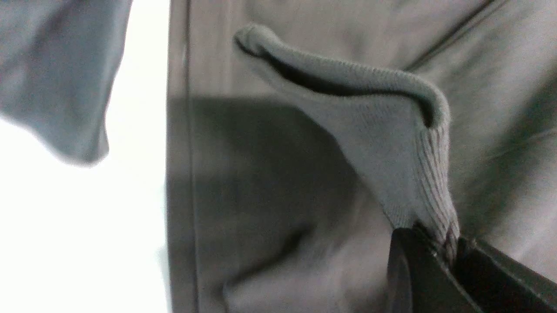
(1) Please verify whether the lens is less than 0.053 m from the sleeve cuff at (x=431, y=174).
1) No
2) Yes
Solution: 1)
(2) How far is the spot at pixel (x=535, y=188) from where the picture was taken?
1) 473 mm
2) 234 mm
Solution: 2)
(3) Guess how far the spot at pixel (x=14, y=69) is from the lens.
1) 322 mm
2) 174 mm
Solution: 2)
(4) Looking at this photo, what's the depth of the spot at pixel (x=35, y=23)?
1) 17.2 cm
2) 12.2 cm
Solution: 1)
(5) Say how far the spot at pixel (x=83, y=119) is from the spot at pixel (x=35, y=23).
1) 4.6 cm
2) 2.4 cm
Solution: 1)
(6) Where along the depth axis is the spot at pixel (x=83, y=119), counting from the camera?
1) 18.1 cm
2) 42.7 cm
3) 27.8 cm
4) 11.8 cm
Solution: 1)
